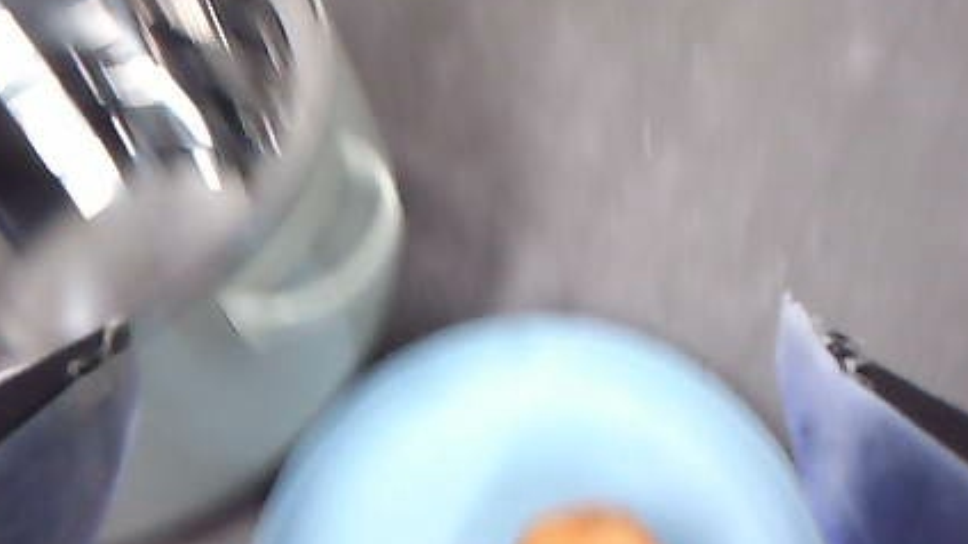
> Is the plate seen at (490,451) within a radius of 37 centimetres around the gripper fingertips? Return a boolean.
true
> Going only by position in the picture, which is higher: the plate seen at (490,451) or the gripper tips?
the gripper tips
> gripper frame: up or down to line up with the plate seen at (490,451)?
down
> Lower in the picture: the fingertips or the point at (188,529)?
the point at (188,529)
